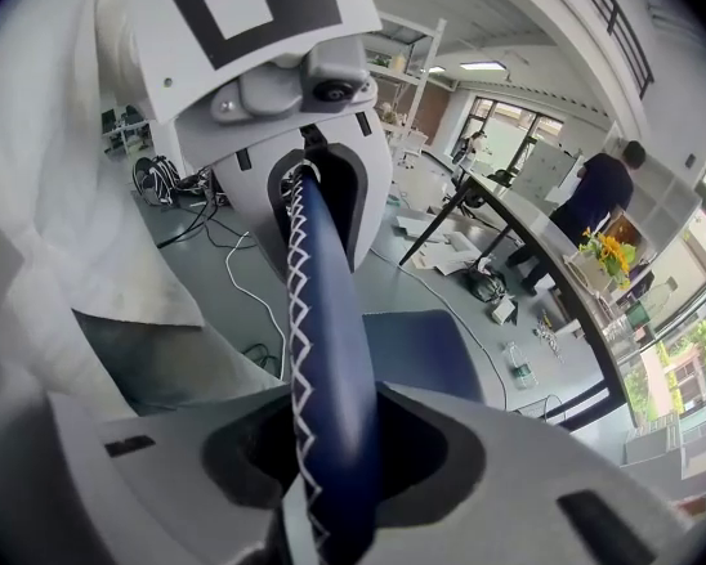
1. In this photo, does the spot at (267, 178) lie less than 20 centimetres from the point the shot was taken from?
yes
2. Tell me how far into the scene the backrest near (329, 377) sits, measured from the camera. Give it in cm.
6.8 centimetres
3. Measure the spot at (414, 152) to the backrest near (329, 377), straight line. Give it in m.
5.398 metres
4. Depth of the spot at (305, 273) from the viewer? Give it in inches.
3.7 inches
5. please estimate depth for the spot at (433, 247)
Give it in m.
1.586 metres
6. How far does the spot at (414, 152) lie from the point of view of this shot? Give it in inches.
163.2 inches
